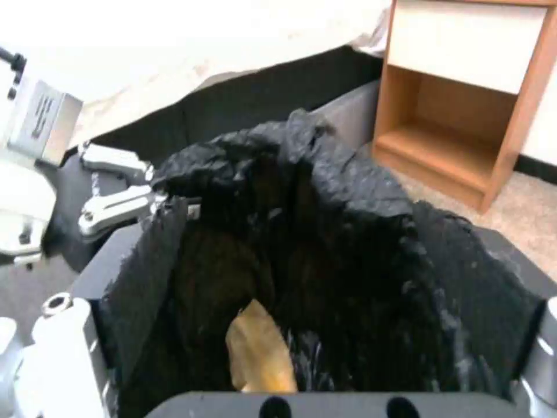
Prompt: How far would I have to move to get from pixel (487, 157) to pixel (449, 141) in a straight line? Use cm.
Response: About 12.9 centimetres.

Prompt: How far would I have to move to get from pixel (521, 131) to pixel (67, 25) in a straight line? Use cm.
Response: About 115.1 centimetres.

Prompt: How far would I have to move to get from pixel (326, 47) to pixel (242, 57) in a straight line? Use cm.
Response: About 27.6 centimetres.

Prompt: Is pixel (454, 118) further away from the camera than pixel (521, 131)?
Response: Yes.

